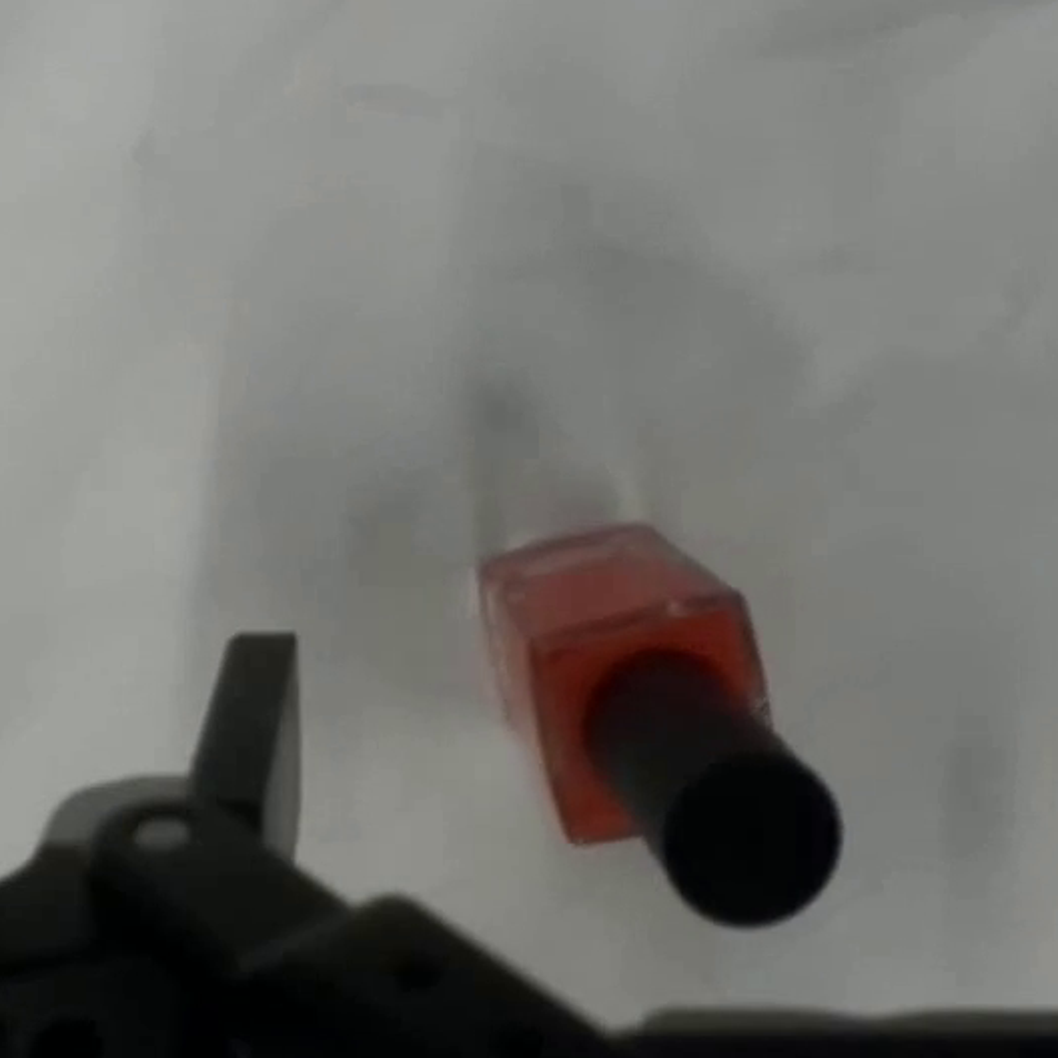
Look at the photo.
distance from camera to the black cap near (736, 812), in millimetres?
137 millimetres, roughly.
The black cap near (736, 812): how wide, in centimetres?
The black cap near (736, 812): about 1.6 centimetres.
